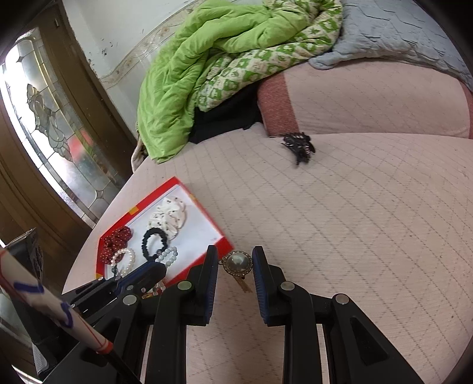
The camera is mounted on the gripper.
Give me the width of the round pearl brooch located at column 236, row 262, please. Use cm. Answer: 2.0 centimetres, roughly.
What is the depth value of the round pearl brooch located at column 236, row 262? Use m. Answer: 0.121 metres, roughly.
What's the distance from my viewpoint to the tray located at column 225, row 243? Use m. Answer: Its depth is about 0.234 metres.
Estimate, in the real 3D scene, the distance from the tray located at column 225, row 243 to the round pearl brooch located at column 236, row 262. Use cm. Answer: Around 11.5 centimetres.
